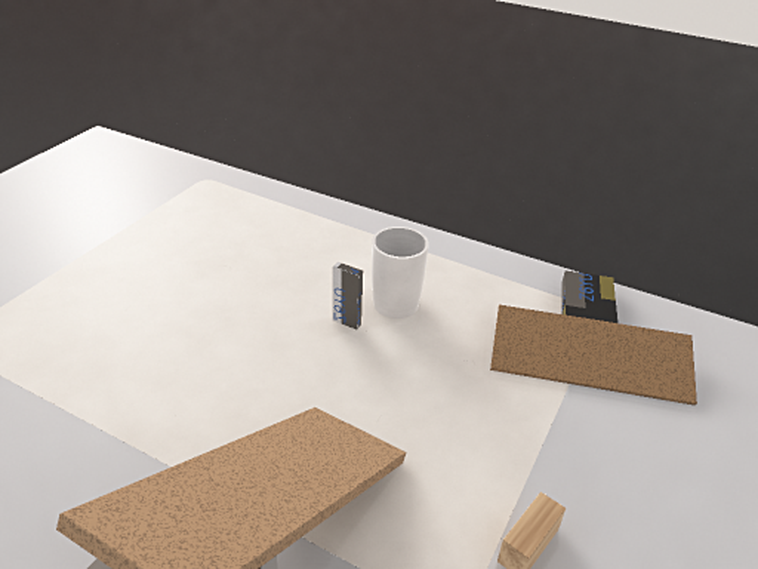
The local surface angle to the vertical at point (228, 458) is 60°.
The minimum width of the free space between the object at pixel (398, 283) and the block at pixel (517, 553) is 22.8cm.
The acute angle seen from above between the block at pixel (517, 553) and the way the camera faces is 38°.
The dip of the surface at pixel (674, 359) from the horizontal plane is 16°.
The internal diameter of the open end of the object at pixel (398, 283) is 4.7cm.
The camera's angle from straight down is 52°.
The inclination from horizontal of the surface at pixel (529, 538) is 1°.
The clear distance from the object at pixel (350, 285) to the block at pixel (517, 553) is 23.4cm.
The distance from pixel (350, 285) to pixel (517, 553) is 27.1cm.
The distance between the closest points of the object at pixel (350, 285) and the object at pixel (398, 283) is 2.2cm.
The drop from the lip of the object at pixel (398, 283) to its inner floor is 6.9cm.
